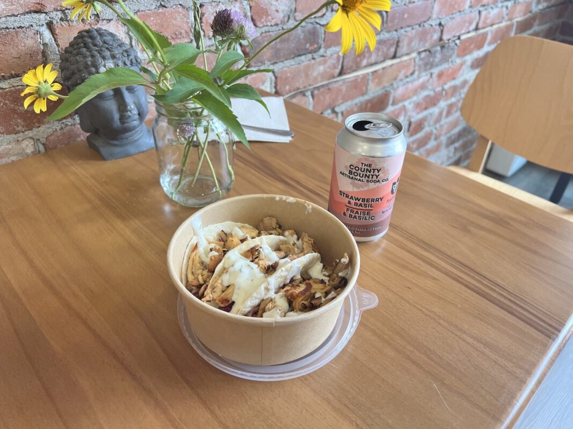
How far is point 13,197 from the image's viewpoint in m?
0.58

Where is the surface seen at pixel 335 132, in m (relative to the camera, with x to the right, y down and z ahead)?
(0.09, -0.14, 0.76)

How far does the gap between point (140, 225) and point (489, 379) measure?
1.36 feet

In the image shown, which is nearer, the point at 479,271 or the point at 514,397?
the point at 514,397

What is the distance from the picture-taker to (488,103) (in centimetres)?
100

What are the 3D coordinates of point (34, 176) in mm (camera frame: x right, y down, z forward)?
(-359, -55, 623)

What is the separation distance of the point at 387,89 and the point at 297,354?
1081 mm

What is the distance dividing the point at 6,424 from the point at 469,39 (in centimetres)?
157

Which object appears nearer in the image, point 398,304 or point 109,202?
point 398,304

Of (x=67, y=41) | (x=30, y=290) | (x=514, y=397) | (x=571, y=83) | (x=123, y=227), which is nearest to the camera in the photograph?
(x=514, y=397)

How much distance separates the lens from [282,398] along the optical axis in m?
0.37

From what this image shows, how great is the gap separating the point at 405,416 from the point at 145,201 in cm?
41

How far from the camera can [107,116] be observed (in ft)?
1.98

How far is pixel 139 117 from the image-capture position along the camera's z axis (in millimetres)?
644

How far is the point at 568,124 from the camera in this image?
887 mm

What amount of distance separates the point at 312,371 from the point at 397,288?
5.6 inches

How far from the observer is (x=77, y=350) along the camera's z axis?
15.6 inches

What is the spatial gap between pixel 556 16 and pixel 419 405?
1.98m

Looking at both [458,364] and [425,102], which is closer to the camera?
[458,364]

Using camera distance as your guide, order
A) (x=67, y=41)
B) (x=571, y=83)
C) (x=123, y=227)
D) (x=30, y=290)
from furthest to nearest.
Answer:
(x=571, y=83) > (x=67, y=41) > (x=123, y=227) > (x=30, y=290)

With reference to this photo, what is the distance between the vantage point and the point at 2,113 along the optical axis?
63cm

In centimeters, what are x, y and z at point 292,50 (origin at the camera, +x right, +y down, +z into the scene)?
(1, -36, 97)

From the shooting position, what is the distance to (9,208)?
0.56 meters
